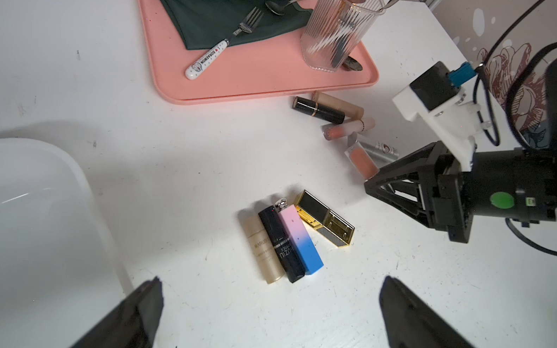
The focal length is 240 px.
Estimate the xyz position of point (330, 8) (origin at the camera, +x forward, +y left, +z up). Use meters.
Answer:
(0.325, -0.074, 0.221)

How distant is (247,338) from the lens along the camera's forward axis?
0.772ft

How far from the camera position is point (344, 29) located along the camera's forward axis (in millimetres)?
335

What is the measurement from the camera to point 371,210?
336mm

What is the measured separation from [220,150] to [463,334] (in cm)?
37.1

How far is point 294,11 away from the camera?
0.423m

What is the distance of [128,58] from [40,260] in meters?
0.226

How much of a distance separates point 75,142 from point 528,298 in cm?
63.2

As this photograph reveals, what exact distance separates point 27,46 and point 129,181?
0.196m

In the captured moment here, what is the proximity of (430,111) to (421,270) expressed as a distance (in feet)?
0.701

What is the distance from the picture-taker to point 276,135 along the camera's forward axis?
12.79 inches

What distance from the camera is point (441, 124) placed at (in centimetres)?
21.6

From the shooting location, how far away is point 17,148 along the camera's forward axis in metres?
0.166

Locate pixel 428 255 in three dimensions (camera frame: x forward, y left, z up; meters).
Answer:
(0.342, -0.206, -0.103)

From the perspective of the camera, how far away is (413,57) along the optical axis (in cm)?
52.2

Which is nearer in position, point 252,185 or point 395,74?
point 252,185

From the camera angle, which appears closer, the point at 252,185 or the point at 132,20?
the point at 252,185

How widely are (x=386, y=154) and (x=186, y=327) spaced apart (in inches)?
12.56

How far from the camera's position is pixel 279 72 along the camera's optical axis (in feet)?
1.196

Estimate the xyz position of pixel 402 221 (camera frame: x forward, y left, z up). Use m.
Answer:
(0.347, -0.175, -0.061)

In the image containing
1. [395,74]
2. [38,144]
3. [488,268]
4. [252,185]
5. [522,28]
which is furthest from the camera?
[522,28]

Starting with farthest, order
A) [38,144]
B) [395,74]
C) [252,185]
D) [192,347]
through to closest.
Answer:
[395,74]
[252,185]
[192,347]
[38,144]

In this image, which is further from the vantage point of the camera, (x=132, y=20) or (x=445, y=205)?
(x=132, y=20)
